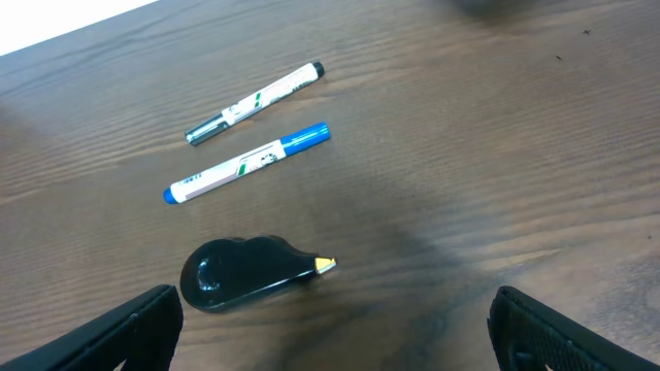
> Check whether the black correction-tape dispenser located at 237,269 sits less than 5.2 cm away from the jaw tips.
no
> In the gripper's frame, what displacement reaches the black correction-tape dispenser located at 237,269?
5.7 cm left, 6.4 cm down, 9.0 cm forward
